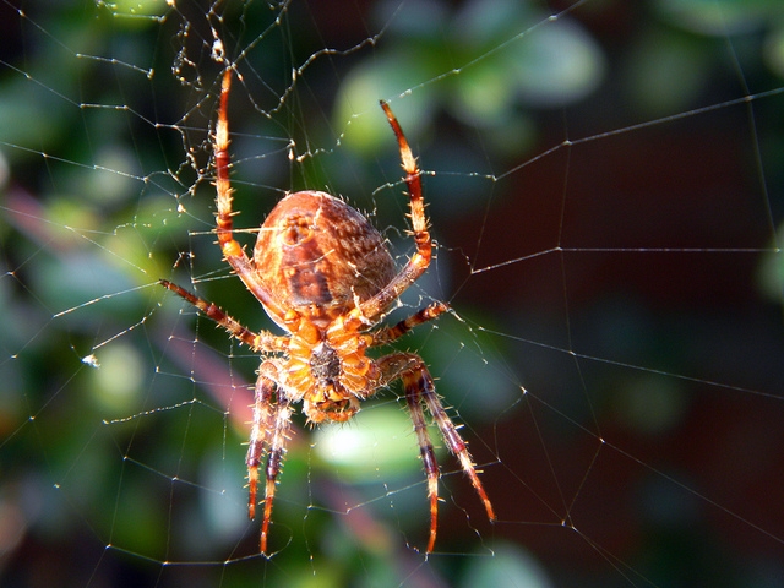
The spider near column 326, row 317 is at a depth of 6.5 cm.
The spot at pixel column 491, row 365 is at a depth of 7.2 cm.
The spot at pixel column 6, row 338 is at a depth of 6.6 cm.
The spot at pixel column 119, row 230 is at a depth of 6.7 cm.
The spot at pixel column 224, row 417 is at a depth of 6.9 cm.
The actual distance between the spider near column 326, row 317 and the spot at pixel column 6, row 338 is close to 1.9 cm.
